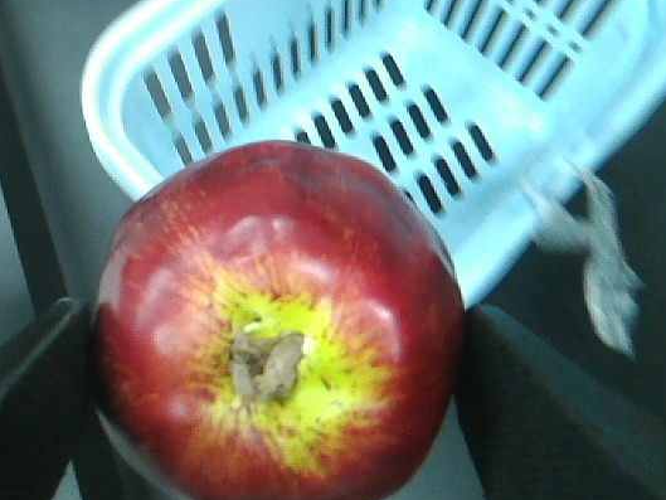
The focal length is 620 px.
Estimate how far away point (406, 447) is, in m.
0.10
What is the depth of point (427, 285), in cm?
10.6
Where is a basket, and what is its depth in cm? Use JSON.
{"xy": [477, 52], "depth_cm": 44.6}
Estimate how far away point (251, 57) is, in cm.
36.8
